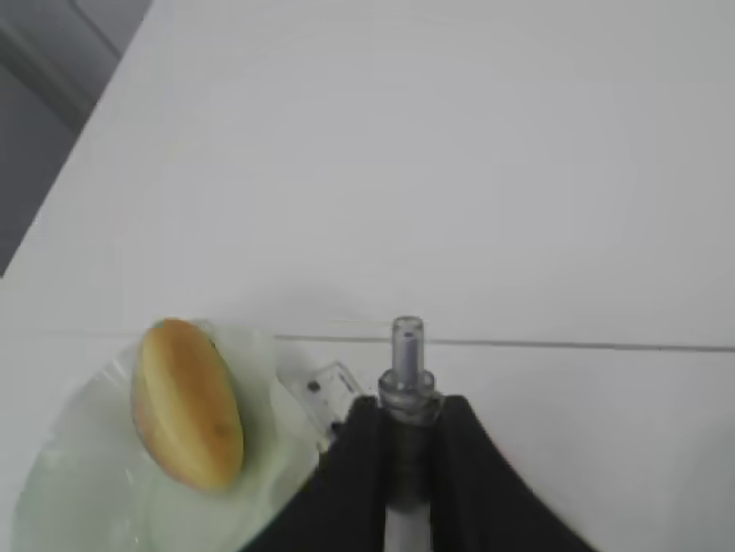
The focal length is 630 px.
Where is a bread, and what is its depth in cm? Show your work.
Position in the image: (187, 404)
Edge pixels: (165, 319), (202, 489)
Apparent span = sqrt((202 - 165)^2 + (489 - 319)^2) = 174 px
Physical span ≈ 11.6 cm
Depth = focal length * physical span / apparent span = 630 * 11.6 / 174 = 42.0 cm
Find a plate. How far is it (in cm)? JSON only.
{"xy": [77, 539], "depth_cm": 43.1}
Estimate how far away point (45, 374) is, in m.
0.585
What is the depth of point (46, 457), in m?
0.448
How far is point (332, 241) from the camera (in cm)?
52.7
